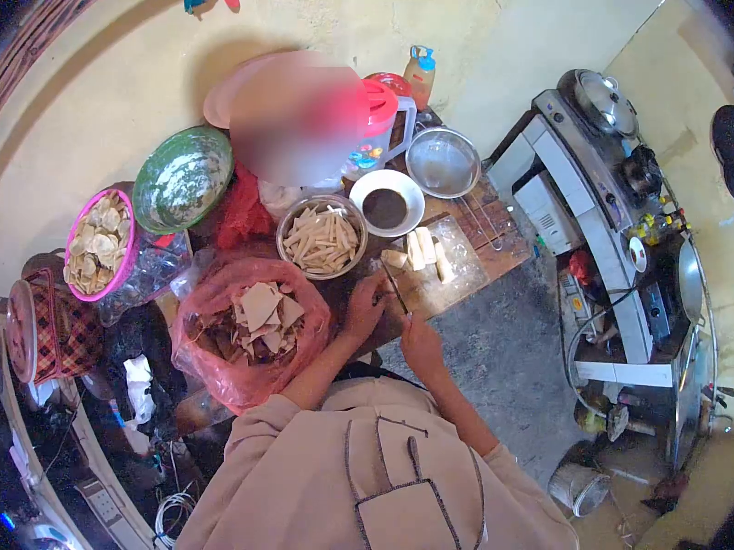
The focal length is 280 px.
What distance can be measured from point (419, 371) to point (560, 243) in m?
1.363

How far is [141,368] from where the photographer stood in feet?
1.407

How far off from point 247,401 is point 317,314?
0.224m

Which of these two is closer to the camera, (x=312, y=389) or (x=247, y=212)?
(x=312, y=389)

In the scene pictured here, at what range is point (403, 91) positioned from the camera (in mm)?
550

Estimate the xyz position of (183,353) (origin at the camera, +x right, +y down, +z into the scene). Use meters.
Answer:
(-0.367, 0.155, 0.462)

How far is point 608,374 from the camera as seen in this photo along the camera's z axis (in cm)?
111.0

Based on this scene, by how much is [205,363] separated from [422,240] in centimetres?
51.1

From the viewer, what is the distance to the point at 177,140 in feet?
1.539

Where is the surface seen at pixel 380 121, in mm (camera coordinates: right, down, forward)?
(24, -275, 452)

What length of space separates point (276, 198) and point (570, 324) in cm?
168.4

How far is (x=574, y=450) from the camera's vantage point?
3.954ft

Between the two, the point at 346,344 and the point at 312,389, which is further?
the point at 346,344

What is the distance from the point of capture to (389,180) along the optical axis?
0.602m

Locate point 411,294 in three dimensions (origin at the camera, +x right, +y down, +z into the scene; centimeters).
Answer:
(9.1, 3.9, 57.3)

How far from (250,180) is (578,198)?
1.242 meters

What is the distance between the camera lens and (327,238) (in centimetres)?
54.8

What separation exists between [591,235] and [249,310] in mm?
1315

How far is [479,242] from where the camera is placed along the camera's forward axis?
629mm

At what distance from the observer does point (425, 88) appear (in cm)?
60.5
